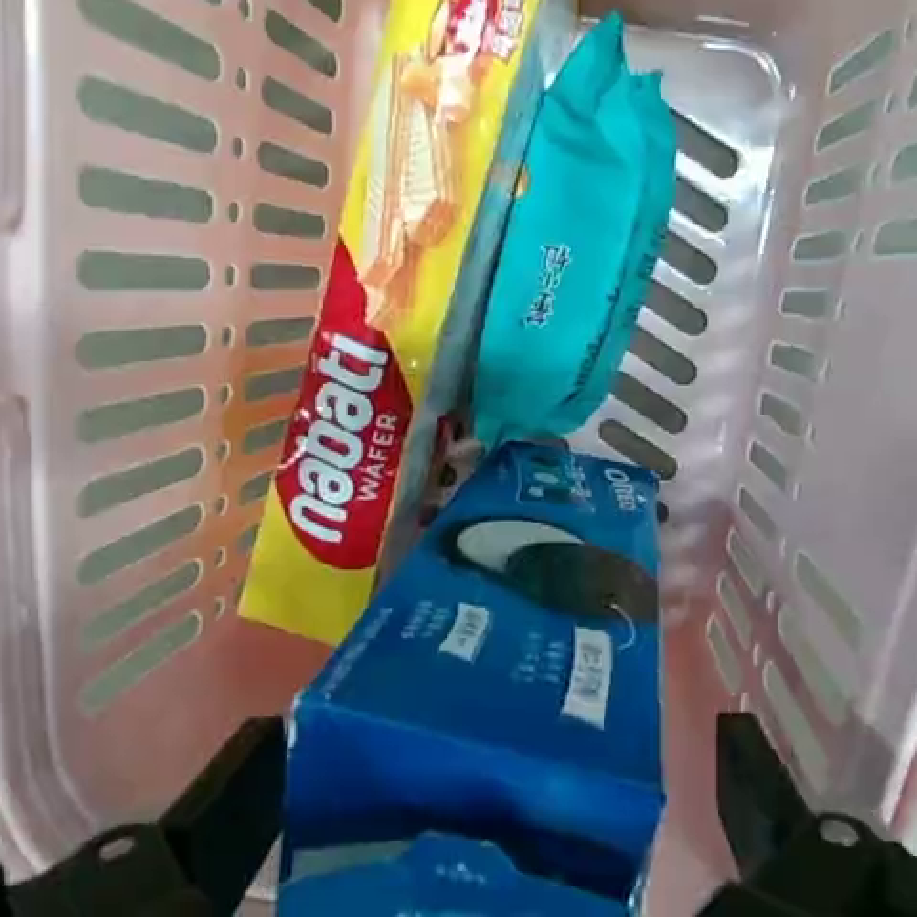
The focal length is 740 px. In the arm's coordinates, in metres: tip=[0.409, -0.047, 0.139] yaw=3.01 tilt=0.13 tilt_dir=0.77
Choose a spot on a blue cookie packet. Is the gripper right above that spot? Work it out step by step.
Blue cookie packet: at (491, 726)
Spot straight below the gripper: (508, 720)
Offset right in the picture: about 0.002 m
Offset up in the picture: about 0.021 m
Picture right, in the arm's axes = (cos(yaw), sin(yaw)) = (cos(3.01), sin(3.01)) = (-0.991, 0.131)
Picture up, in the arm's axes = (-sin(yaw), cos(yaw)) = (-0.131, -0.991)
Move = offset right * picture right + offset up * picture up = 0.002 * (-0.991, 0.131) + 0.021 * (-0.131, -0.991) = (-0.005, -0.021) m
Goal = tip + move = (0.409, -0.047) + (-0.005, -0.021) = (0.404, -0.068) m
Length of the move = sqrt((-0.005)^2 + (-0.021)^2) = 0.022 m
Lined up (within 0.02 m)? 0.022 >= 0.02, so no
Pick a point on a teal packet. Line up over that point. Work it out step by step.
Teal packet: at (575, 266)
Spot straight below the gripper: (508, 720)
Offset right in the picture: about 0.010 m
Offset up in the picture: about 0.096 m
Picture right, in the arm's axes = (cos(yaw), sin(yaw)) = (cos(3.01), sin(3.01)) = (-0.991, 0.131)
Picture up, in the arm's axes = (-sin(yaw), cos(yaw)) = (-0.131, -0.991)
Move = offset right * picture right + offset up * picture up = 0.010 * (-0.991, 0.131) + 0.096 * (-0.131, -0.991) = (-0.022, -0.094) m
Goal = tip + move = (0.409, -0.047) + (-0.022, -0.094) = (0.387, -0.141) m
Length of the move = sqrt((-0.022)^2 + (-0.094)^2) = 0.097 m
Lined up before moving (within 0.02 m)? 0.097 >= 0.02, so no
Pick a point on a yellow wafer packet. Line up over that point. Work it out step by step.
Yellow wafer packet: at (384, 363)
Spot straight below the gripper: (508, 720)
Offset right in the picture: about -0.034 m
Offset up in the picture: about 0.072 m
Picture right, in the arm's axes = (cos(yaw), sin(yaw)) = (cos(3.01), sin(3.01)) = (-0.991, 0.131)
Picture up, in the arm's axes = (-sin(yaw), cos(yaw)) = (-0.131, -0.991)
Move = offset right * picture right + offset up * picture up = -0.034 * (-0.991, 0.131) + 0.072 * (-0.131, -0.991) = (0.024, -0.076) m
Goal = tip + move = (0.409, -0.047) + (0.024, -0.076) = (0.433, -0.123) m
Length of the move = sqrt(0.024^2 + (-0.076)^2) = 0.080 m
Lined up before moving (within 0.02 m)? 0.080 >= 0.02, so no
